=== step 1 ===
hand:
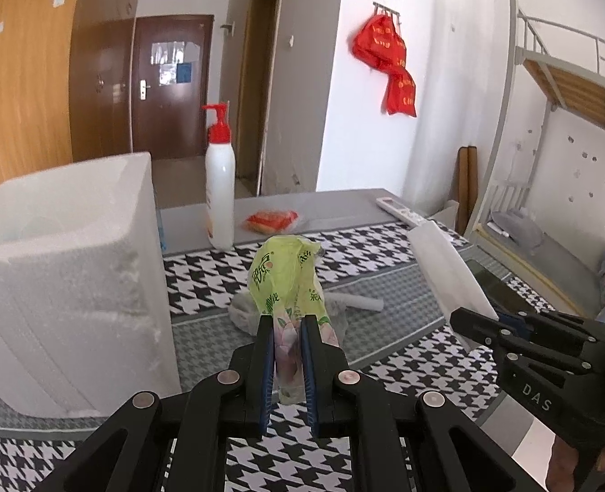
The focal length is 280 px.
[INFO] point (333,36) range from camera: 1.115 m.
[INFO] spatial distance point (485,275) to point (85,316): 0.504 m.
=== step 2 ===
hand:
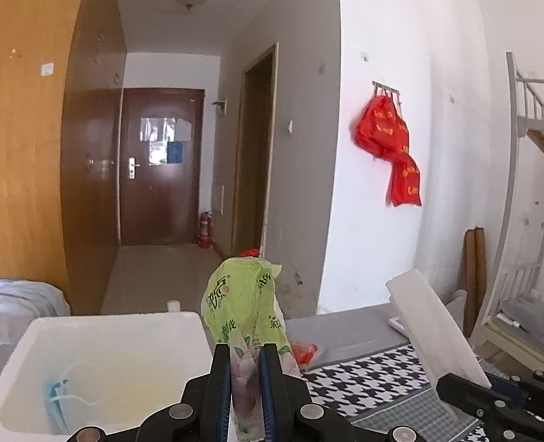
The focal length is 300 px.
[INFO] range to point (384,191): 1.602 m.
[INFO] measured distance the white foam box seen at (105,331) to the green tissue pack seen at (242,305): 0.203 m.
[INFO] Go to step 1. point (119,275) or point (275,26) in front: Point (119,275).
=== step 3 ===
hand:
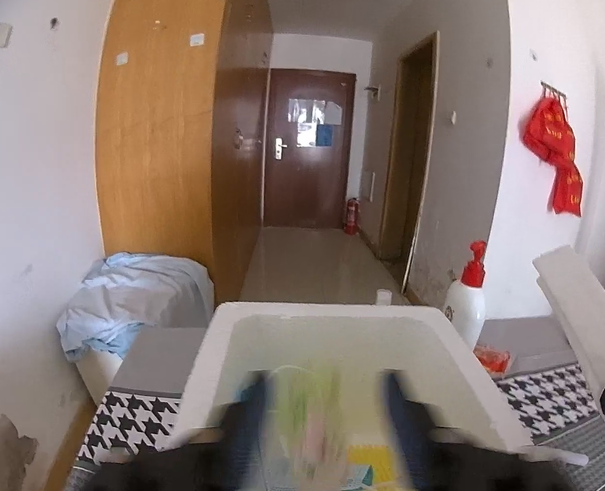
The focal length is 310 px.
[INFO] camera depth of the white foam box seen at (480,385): 0.143 m.
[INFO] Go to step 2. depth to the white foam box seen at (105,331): 0.243 m.
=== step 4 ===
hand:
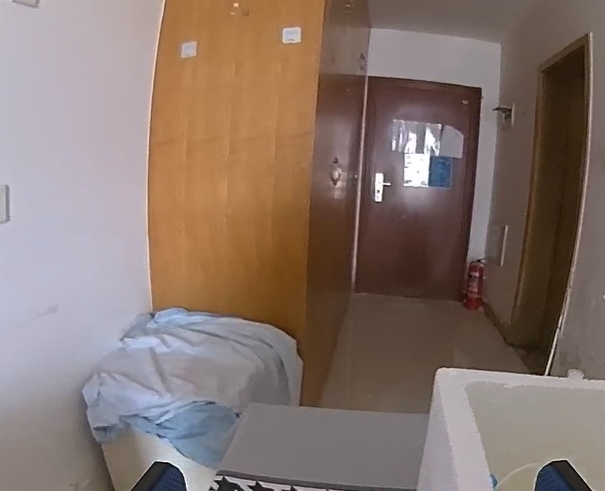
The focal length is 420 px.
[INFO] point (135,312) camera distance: 1.394 m.
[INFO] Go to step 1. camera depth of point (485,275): 0.391 m.
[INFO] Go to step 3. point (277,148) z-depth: 3.598 m.
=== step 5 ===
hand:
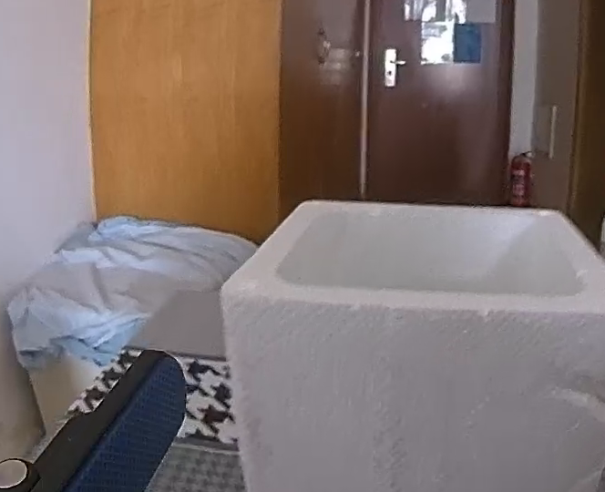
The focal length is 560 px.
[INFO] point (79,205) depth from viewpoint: 1.550 m.
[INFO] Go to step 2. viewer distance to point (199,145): 3.710 m.
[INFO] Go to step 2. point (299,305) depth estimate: 1.750 m.
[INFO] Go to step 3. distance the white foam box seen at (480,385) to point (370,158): 3.415 m.
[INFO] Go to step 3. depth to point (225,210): 1.552 m.
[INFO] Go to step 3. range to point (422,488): 0.052 m.
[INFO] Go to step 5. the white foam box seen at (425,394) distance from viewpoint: 0.229 m.
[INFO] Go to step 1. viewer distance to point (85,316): 0.105 m.
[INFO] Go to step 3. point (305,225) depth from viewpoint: 3.921 m.
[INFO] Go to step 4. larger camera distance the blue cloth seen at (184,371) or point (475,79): Point (475,79).
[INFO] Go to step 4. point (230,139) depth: 1.376 m.
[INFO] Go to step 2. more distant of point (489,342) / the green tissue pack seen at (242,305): Point (489,342).
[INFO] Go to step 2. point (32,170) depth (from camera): 1.001 m.
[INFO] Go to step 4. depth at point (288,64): 1.306 m.
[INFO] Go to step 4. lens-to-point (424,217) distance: 3.730 m.
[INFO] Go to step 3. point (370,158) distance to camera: 3.313 m.
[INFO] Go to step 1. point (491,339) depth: 0.136 m.
